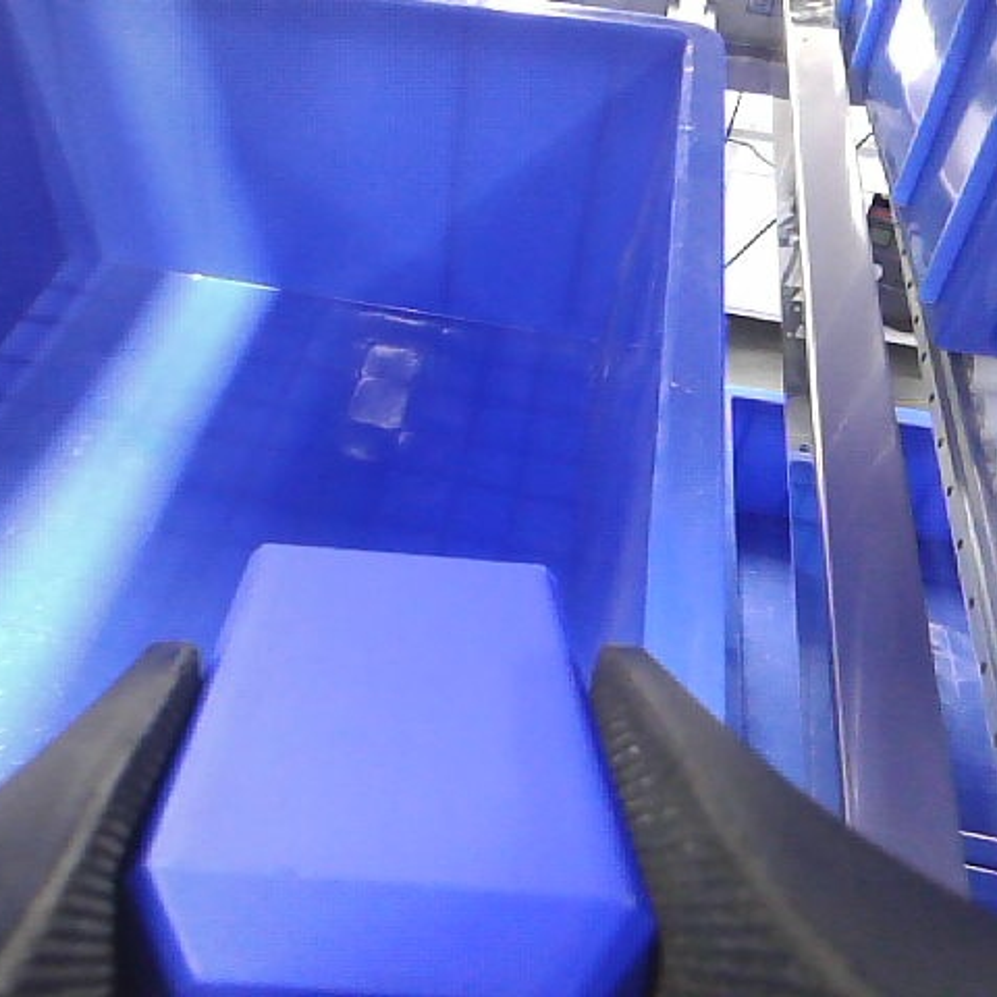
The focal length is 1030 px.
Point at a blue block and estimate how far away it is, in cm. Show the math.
Location: (389, 821)
Endpoints: (179, 770), (601, 770)
Size in pixels = 601 − 179 = 422 px
Real size ≈ 3.8 cm
Distance from the camera = focal length × real size ÷ size in pixels = 1030 × 3.8 ÷ 422 = 9.3 cm
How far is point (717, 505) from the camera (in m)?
0.263
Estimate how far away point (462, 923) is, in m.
0.076
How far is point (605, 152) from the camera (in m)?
0.487
